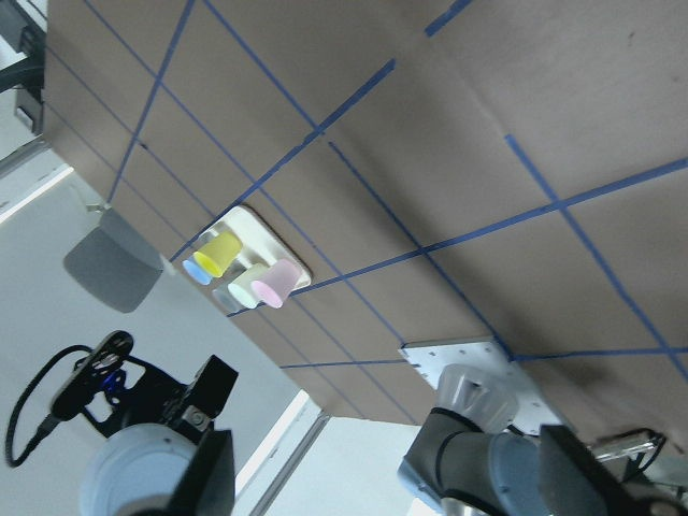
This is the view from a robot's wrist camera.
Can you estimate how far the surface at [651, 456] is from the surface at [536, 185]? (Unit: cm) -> Around 51.0 cm
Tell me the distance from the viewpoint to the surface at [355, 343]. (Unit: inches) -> Around 44.9 in
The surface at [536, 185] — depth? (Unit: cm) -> Around 56.9 cm
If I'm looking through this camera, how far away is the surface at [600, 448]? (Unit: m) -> Around 0.843 m
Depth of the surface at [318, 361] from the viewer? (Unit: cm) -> Around 136.2 cm
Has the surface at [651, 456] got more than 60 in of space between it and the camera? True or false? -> False
